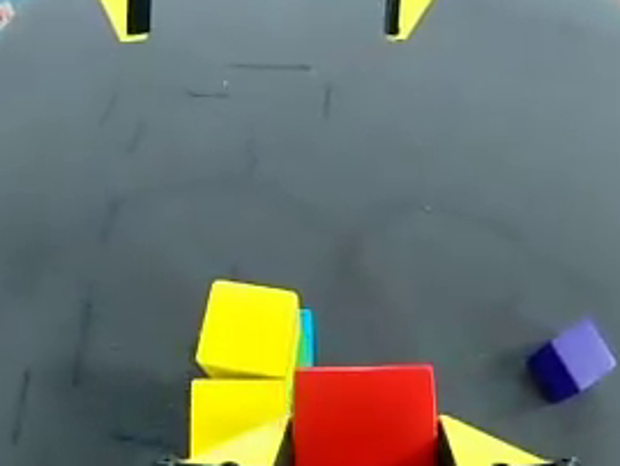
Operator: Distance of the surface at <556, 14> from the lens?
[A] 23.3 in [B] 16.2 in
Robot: B
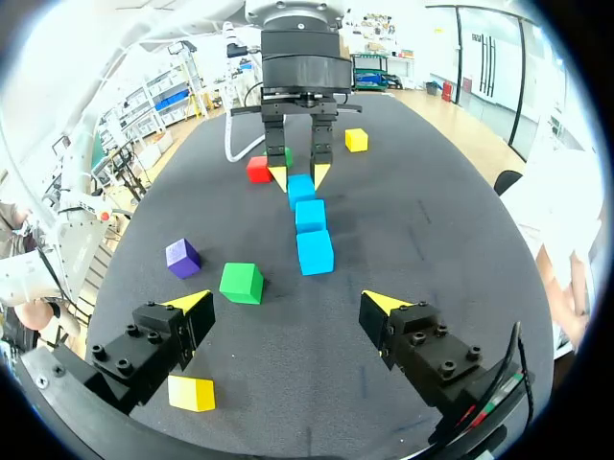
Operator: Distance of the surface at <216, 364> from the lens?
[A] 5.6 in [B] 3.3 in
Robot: A
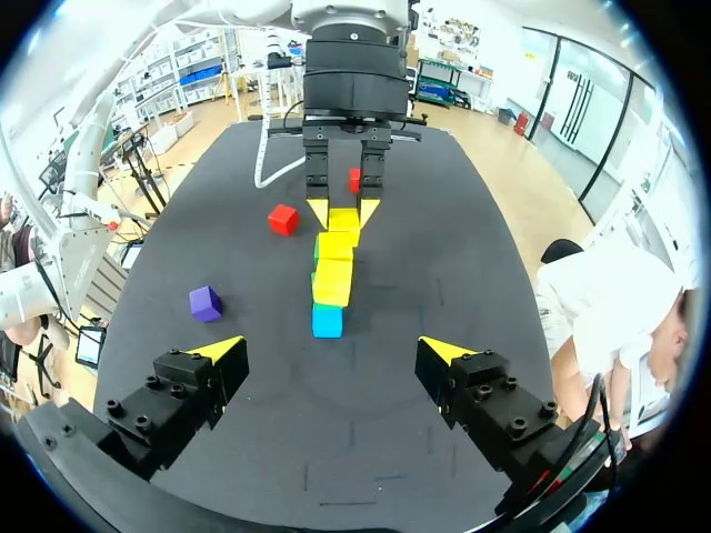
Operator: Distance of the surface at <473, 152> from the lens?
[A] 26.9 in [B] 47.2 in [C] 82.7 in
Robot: C
